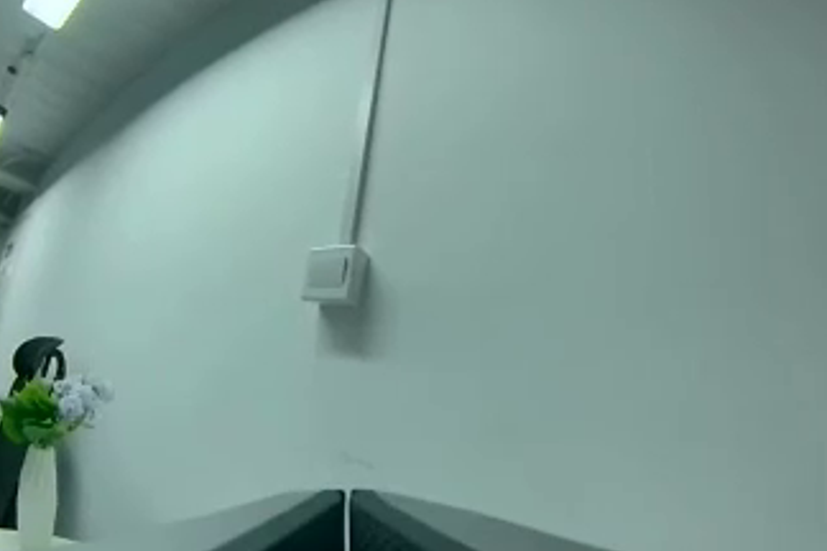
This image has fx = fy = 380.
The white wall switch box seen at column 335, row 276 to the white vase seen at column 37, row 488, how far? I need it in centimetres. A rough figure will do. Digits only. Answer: 66
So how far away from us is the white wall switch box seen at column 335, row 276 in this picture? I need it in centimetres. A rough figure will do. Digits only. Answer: 57
